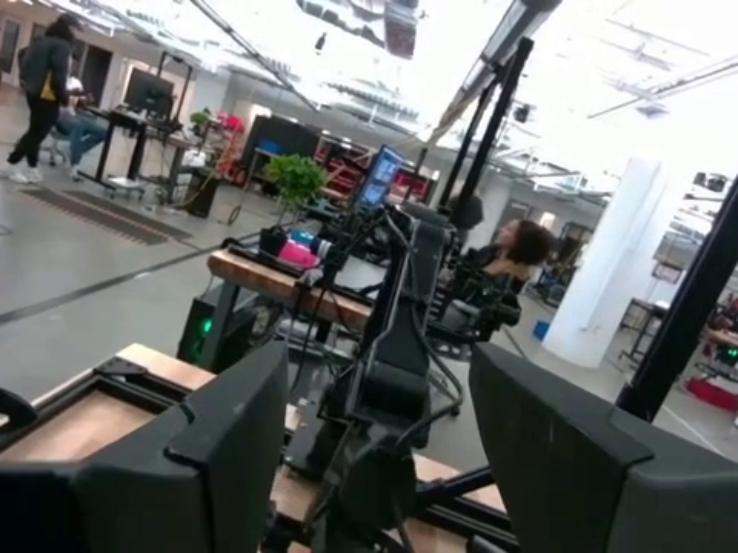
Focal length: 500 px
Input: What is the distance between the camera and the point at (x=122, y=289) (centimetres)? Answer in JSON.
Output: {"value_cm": 328.1}
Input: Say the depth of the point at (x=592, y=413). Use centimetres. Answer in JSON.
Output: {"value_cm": 7.5}
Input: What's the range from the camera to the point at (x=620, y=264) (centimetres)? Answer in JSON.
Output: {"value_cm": 491.3}
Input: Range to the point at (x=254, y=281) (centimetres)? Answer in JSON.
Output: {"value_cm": 176.5}
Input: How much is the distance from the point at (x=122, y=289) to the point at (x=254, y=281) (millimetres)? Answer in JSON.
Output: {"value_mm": 1976}
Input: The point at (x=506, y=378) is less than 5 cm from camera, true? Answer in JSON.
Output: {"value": false}
